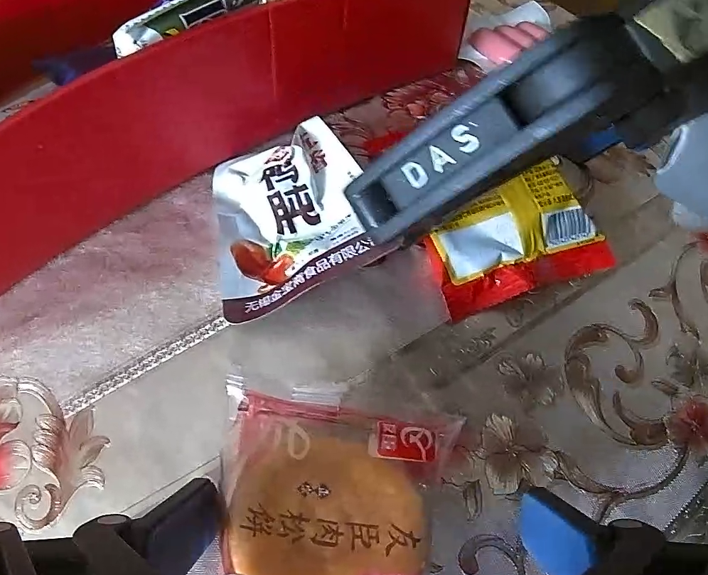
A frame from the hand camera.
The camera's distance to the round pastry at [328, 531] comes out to 12.3cm.
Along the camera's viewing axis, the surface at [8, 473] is 14.7cm out.
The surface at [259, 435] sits 13.7cm from the camera.
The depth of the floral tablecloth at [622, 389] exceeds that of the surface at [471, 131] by 5.4cm.
